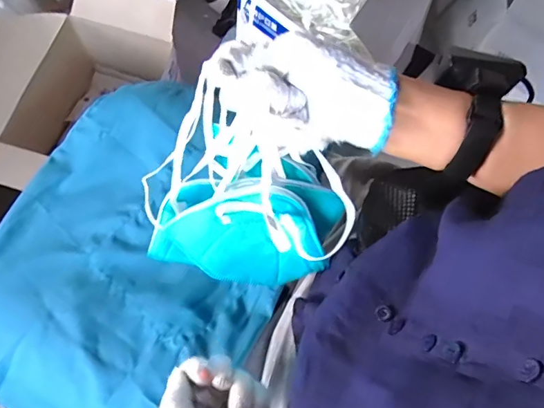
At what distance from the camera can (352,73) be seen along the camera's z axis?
336mm

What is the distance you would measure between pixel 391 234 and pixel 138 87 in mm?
356

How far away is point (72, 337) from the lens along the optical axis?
44.2 cm

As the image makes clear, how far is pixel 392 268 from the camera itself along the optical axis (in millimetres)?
345

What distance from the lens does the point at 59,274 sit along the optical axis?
47.7 centimetres

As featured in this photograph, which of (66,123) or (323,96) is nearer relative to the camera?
(323,96)

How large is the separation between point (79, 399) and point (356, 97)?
15.21 inches

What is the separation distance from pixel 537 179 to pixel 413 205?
0.372 feet

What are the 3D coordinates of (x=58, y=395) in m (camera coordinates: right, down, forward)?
(-0.214, 0.192, 0.456)

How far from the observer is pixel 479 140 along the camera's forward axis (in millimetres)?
350

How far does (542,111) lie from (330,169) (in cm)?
17.8

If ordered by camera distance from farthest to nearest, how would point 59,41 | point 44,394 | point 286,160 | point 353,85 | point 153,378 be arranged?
point 59,41, point 44,394, point 153,378, point 286,160, point 353,85

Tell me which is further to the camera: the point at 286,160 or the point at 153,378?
the point at 153,378

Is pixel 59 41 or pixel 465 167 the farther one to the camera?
pixel 59 41

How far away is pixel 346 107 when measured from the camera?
13.79 inches

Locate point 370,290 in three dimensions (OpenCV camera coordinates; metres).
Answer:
(0.076, 0.067, 0.345)

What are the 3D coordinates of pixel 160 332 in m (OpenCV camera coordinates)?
(-0.109, 0.126, 0.444)

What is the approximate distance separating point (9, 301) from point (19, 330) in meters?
0.03

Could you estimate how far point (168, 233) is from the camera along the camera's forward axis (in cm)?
39.3

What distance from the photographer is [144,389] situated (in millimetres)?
420

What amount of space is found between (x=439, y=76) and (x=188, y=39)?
927mm

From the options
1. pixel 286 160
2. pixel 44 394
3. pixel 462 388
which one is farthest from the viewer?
pixel 44 394

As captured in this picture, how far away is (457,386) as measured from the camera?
23.1 centimetres
